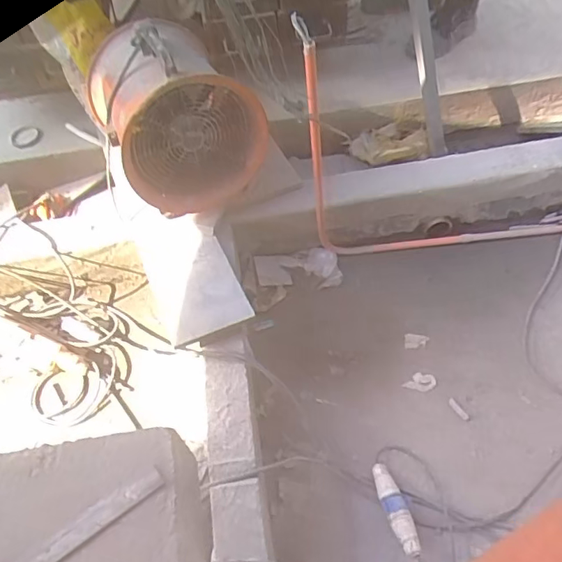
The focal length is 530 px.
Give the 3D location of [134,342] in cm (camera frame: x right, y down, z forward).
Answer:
(-41.6, 17.3, 151.6)

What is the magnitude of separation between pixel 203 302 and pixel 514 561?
1.01 metres

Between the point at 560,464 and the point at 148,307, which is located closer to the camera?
the point at 560,464

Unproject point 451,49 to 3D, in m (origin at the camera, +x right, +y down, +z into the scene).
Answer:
(0.586, -0.795, 1.840)

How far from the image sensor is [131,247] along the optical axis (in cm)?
147.5

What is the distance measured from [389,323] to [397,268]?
194 mm

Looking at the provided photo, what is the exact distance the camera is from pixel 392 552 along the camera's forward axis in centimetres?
121.0

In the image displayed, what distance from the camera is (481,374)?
4.631 feet

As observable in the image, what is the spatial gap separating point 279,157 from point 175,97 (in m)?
0.33

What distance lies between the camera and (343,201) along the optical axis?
151.2 centimetres

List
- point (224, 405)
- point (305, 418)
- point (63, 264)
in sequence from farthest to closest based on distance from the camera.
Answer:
point (63, 264)
point (305, 418)
point (224, 405)

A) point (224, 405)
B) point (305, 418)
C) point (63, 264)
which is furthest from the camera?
point (63, 264)

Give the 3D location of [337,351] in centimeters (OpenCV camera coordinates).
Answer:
(15.5, 19.3, 146.1)

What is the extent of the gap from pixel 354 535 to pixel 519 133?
157.3 centimetres

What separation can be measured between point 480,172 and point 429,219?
197 millimetres

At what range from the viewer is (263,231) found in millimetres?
1534

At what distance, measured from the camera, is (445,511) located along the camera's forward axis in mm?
1225

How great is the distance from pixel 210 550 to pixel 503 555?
872 millimetres

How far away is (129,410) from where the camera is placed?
4.652ft

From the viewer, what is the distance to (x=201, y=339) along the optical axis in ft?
4.06

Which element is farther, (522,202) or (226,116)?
(522,202)

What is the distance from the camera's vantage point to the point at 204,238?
1.40 meters
